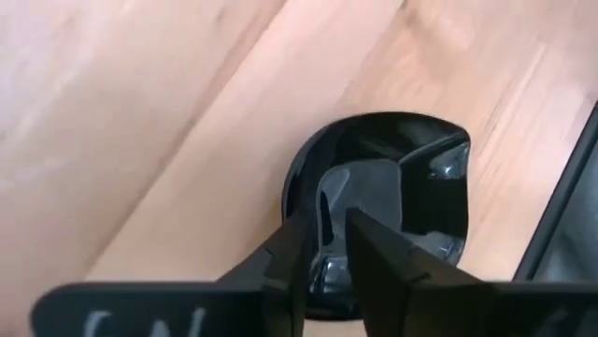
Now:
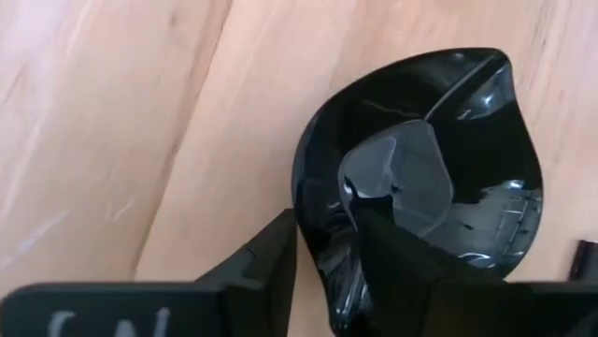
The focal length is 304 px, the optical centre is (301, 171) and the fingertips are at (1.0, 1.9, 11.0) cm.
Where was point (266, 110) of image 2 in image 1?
[275, 117]
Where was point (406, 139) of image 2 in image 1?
[381, 172]
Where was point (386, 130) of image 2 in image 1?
[366, 161]
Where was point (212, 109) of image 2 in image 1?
[232, 100]
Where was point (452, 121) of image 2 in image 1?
[417, 167]
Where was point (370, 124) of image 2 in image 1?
[357, 153]
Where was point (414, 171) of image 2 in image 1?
[375, 200]
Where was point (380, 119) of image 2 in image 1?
[365, 151]
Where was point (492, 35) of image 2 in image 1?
[460, 109]
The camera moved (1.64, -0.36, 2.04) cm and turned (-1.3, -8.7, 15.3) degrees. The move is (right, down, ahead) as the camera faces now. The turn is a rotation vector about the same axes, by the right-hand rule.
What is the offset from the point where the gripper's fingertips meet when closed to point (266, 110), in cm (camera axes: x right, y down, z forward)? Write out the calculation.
Same point in image 1: (275, 117)
Lens distortion: small
With the camera's turn undone = (275, 117) rotated by (1.3, 8.7, -15.3) degrees = (306, 113)
Shift in x = 306 - 266 = 40 px
Pixels from centre = 306 - 301 = 5 px
Depth = (focal length * move right - pixels from centre * move ahead) / shift = (304 * 1.64 - 5 * 2.04) / 40 = (498.56 - 10.2) / 40 = 488.36 / 40 = 12.2 cm
Right of the camera = (x - centre x) * depth / focal length = (266 - 301) * 12.2 / 304 = -1.4 cm
Down from the camera = (y - centre y) * depth / focal length = (110 - 171) * 12.2 / 304 = -2.4 cm
Offset = (right, down, depth) - fingertips = (-1.4, -2.4, 12.2) - (1.0, 1.9, 11.0) = (-2.4, -4.3, 1.2) cm
Would the fingertips close on that exact spot? no
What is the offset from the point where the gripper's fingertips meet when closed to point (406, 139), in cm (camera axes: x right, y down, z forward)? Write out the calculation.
Same point in image 1: (381, 172)
Lens distortion: small
With the camera's turn undone = (381, 172) rotated by (1.3, 8.7, -15.3) degrees = (429, 136)
Shift in x = 429 - 406 = 23 px
Pixels from centre = 429 - 301 = 128 px
Depth = (focal length * move right - pixels from centre * move ahead) / shift = (304 * 1.64 - 128 * 2.04) / 23 = (498.56 - 261.12) / 23 = 237.44 / 23 = 10.3 cm
Right of the camera = (x - centre x) * depth / focal length = (406 - 301) * 10.3 / 304 = 3.6 cm
Down from the camera = (y - centre y) * depth / focal length = (139 - 171) * 10.3 / 304 = -1.1 cm
Offset = (right, down, depth) - fingertips = (3.6, -1.1, 10.3) - (1.0, 1.9, 11.0) = (2.6, -3.0, -0.7) cm
Would the fingertips close on that exact spot? no
